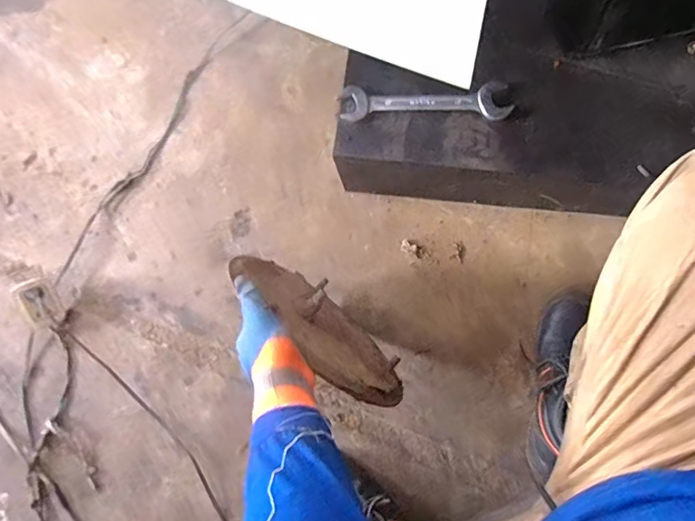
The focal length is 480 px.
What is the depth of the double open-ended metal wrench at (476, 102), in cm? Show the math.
Opposite edges: (337, 102), (512, 102)
True span parallel to the image plane ≈ 26.7 cm
Apparent span = 512 - 337 = 175 px
Distance from the camera = focal length · true span / apparent span = 480 · 26.7 / 175 = 73.2 cm
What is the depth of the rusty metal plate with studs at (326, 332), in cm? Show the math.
Opposite edges: (253, 256), (392, 407)
True span parallel to the image plane ≈ 27.8 cm
Apparent span = √((392 - 253)² + (407 - 256)²) = 205 px
Distance from the camera = focal length · true span / apparent span = 480 · 27.8 / 205 = 65.1 cm
